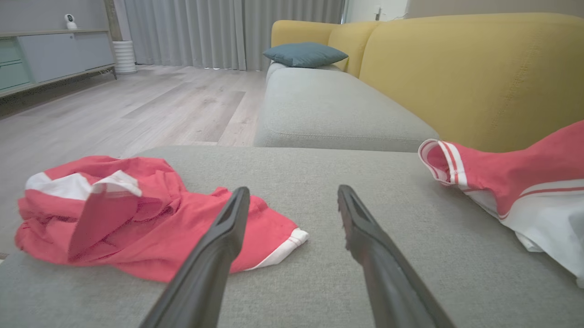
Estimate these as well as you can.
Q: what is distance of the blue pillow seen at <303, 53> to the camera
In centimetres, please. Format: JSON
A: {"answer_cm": 160}
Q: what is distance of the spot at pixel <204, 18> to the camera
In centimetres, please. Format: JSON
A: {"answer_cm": 319}
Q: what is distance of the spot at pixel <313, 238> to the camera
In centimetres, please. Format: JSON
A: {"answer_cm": 24}
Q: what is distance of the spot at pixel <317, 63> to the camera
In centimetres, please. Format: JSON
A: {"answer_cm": 161}
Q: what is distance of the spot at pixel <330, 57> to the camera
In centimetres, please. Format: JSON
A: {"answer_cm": 165}
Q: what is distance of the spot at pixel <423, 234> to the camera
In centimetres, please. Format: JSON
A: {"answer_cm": 25}
